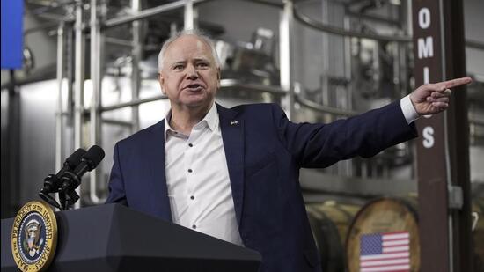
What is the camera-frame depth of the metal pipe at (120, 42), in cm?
1601.8
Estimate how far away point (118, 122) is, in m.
15.086
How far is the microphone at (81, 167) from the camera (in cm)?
480.5
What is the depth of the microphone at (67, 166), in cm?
474.2
